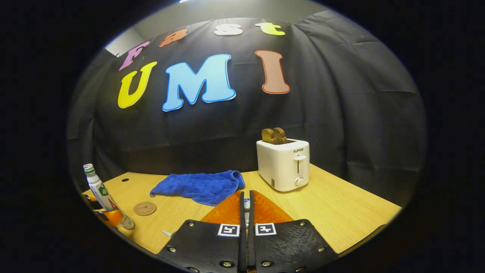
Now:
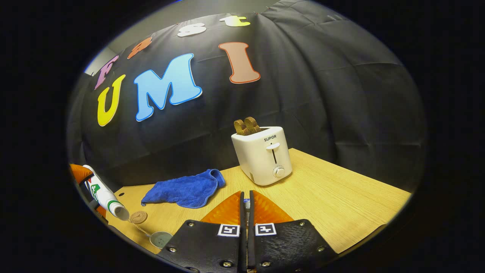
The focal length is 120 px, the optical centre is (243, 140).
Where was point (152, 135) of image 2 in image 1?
[176, 127]
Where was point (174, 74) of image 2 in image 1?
[209, 72]
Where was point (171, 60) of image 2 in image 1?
[207, 57]
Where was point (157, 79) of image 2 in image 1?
[191, 73]
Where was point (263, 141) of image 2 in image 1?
[292, 152]
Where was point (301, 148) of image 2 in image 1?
[315, 162]
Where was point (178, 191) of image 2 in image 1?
[196, 187]
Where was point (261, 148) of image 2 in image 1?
[289, 158]
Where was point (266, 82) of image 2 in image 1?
[294, 95]
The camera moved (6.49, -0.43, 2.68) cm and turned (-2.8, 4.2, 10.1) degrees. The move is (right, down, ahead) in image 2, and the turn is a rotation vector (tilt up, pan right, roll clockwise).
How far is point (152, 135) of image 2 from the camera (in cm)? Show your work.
In image 1: (176, 127)
Lens distortion: too large to triangulate
Depth ≈ 44.0 cm
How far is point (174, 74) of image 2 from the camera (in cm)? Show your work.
In image 1: (209, 72)
Lens distortion: too large to triangulate
Depth ≈ 42.7 cm
